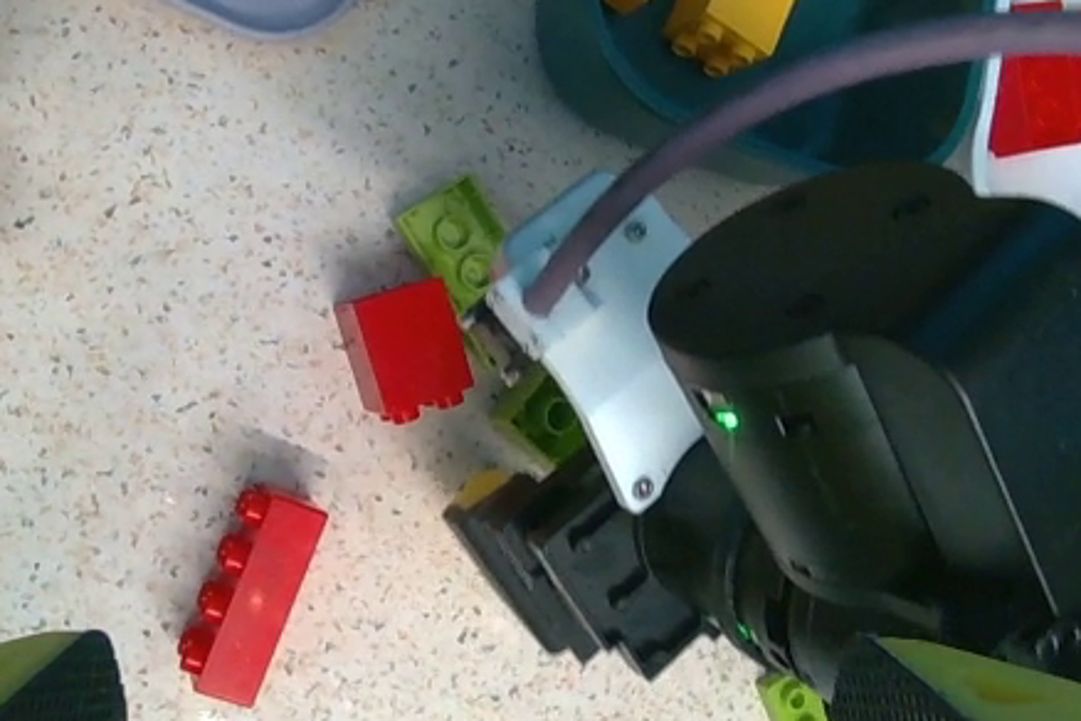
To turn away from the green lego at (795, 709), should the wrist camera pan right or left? Left
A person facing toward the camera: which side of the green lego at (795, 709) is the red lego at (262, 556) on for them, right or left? Right
